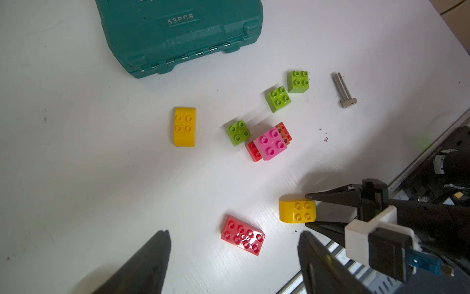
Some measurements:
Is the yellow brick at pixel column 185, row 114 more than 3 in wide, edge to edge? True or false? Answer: false
